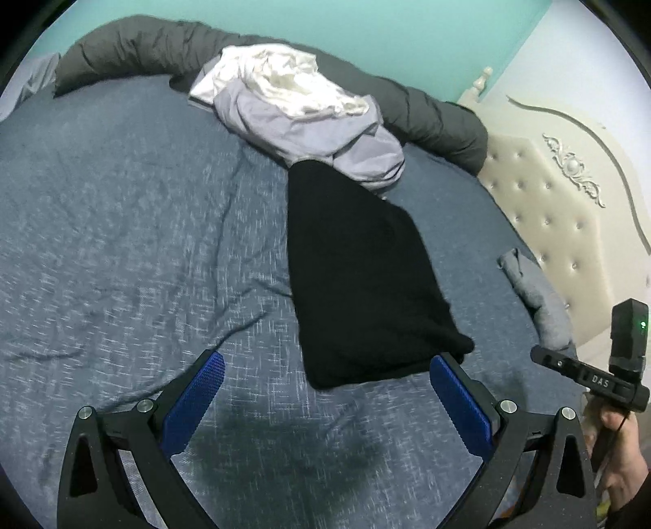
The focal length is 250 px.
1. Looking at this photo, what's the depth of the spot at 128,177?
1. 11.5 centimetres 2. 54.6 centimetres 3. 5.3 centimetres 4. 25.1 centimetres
4
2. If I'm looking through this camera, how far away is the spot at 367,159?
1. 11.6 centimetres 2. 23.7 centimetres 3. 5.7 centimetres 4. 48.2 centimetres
4
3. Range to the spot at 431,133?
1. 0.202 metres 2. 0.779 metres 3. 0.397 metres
2
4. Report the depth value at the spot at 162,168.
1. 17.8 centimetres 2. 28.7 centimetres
2
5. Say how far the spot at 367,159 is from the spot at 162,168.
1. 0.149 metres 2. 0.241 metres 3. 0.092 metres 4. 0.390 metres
4
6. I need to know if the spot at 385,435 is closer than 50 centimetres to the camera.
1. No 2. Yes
2
